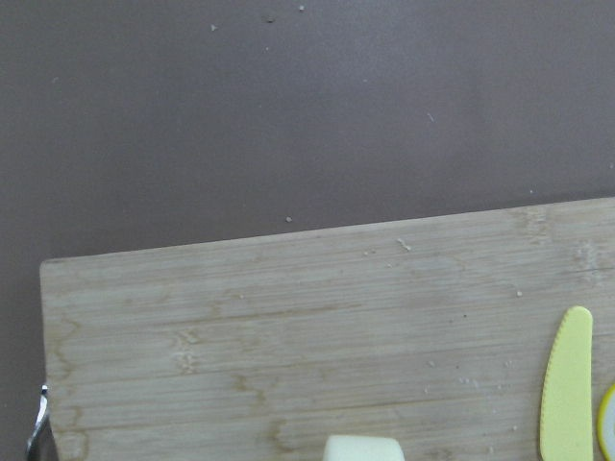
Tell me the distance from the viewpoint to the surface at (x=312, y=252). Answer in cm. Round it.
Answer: 22
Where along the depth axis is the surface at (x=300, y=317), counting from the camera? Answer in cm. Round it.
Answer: 22
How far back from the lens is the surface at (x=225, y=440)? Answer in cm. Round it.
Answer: 22
